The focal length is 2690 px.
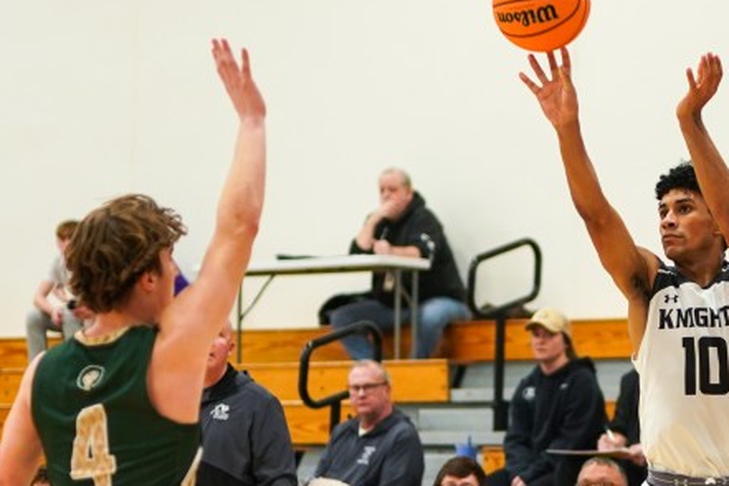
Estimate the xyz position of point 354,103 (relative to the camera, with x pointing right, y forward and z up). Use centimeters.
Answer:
(-9, 2369, 123)

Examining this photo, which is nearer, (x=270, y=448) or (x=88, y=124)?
(x=270, y=448)

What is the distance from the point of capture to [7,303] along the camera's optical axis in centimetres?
2626

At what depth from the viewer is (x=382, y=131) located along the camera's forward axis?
2339cm

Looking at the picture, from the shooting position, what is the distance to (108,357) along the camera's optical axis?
5935mm

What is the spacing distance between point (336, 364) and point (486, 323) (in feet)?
4.63

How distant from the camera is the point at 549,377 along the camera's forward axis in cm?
1698

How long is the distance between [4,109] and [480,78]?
19.9 ft

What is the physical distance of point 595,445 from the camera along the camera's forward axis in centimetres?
1636

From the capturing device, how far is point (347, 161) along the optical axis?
77.5ft

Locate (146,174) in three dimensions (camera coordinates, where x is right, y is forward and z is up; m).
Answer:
(-2.04, 25.24, 0.64)

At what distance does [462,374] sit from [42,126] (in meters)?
6.90

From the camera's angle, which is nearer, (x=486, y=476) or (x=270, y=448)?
(x=270, y=448)

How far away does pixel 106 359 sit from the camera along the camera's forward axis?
19.5ft

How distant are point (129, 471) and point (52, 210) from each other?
66.6ft

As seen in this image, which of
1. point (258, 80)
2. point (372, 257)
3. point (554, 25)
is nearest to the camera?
point (554, 25)

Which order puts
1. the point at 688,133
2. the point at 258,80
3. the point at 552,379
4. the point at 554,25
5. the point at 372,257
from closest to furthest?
1. the point at 688,133
2. the point at 554,25
3. the point at 552,379
4. the point at 372,257
5. the point at 258,80

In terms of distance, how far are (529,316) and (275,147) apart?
400cm

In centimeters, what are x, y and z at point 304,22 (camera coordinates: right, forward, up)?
(-54, 2428, 199)

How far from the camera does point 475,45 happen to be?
22698 mm

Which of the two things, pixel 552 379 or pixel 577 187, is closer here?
pixel 577 187

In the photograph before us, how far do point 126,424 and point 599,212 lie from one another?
3460 millimetres

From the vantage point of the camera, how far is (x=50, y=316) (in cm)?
2294
